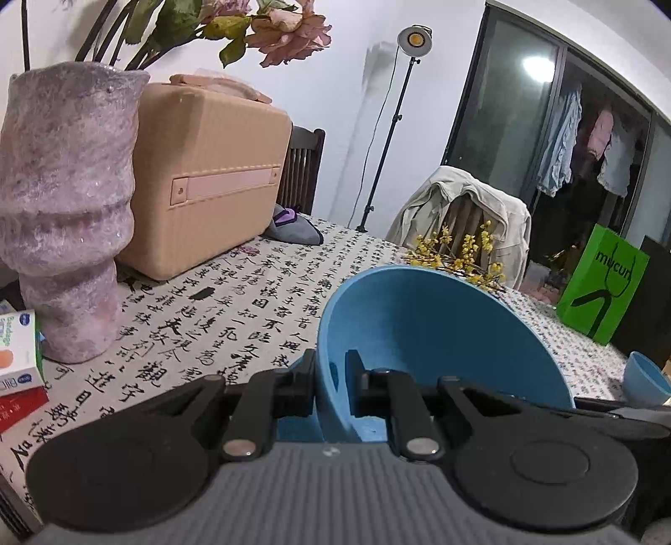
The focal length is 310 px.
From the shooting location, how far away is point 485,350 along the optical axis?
0.189 meters

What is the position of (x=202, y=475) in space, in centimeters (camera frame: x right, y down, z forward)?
(-2.4, 3.7, 4.7)

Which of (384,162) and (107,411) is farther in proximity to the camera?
(384,162)

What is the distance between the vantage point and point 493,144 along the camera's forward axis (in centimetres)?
183.7

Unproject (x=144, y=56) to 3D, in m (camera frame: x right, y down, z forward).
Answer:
(-0.155, -0.185, 0.174)

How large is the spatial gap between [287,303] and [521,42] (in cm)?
247.3

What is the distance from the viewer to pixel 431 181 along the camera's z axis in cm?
124.6

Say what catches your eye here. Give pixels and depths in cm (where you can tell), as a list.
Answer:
- peach suitcase (206,176): 34.4 cm
- lilac vase (63,210)
- large blue bowl (440,336): 20.1 cm
- smaller blue bowl (646,377)

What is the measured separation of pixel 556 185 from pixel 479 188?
164.5 centimetres

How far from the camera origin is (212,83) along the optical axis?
31.5 cm

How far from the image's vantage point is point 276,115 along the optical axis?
0.444m

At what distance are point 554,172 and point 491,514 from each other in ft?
9.795

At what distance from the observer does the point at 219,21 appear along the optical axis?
6.90 inches

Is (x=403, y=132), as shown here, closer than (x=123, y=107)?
No

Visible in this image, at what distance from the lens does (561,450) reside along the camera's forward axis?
47mm

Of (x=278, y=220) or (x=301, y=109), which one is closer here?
(x=278, y=220)

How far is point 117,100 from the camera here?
15.1 centimetres

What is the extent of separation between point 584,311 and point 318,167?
1.068 m
